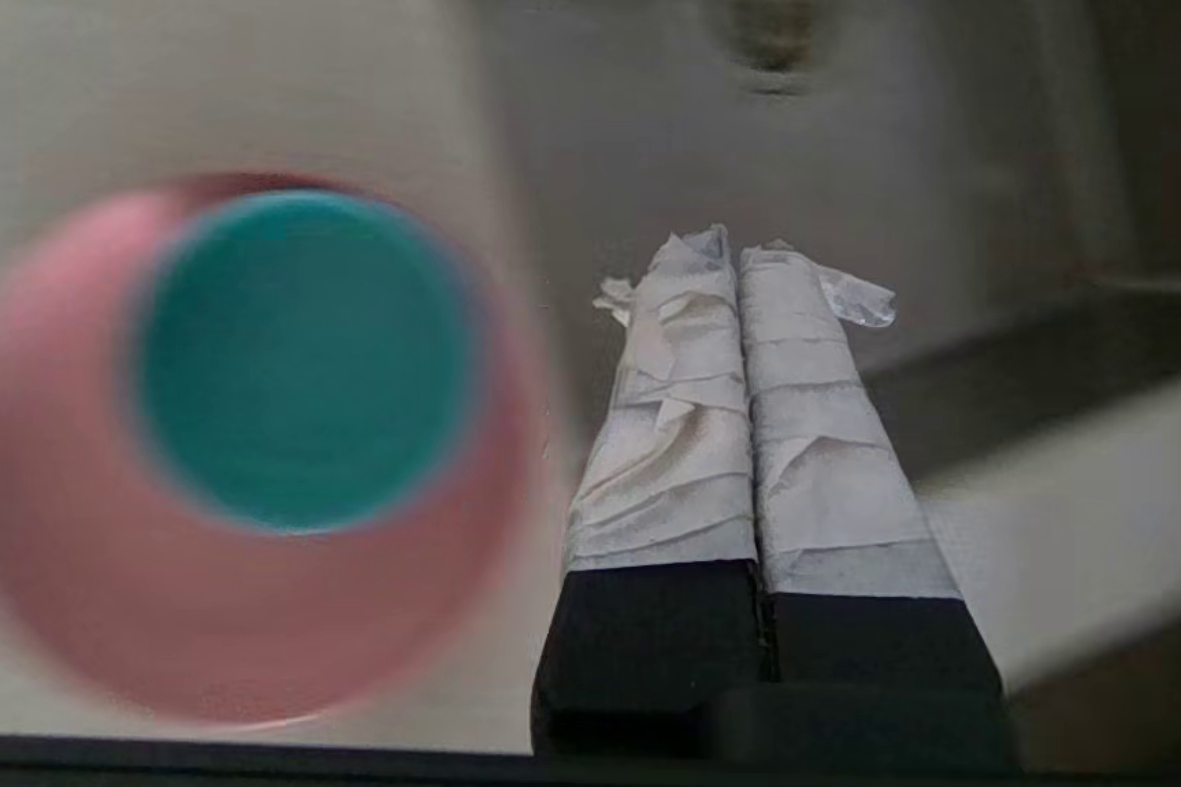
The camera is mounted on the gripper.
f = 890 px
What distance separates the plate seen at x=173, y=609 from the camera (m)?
around 0.317 metres

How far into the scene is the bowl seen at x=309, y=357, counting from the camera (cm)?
around 31.3 centimetres

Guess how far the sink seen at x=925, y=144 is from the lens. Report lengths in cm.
around 67.6 centimetres

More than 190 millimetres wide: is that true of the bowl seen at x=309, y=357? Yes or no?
no

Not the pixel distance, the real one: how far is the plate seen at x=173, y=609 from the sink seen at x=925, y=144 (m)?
around 0.575 metres

